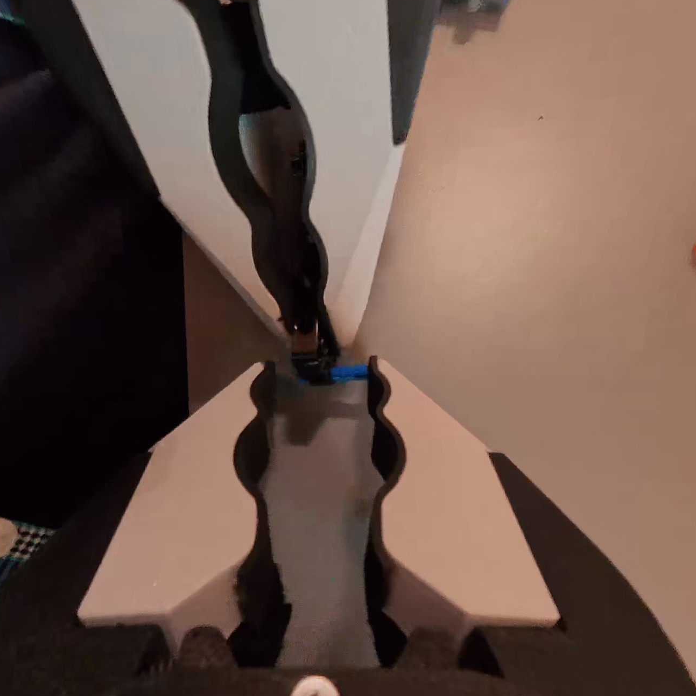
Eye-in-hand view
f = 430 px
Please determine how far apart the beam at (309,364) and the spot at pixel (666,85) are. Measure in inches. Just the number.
6.8
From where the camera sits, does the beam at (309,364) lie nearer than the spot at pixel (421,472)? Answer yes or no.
no
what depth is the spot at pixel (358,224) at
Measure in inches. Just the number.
4.6
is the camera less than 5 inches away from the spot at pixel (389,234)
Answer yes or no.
no
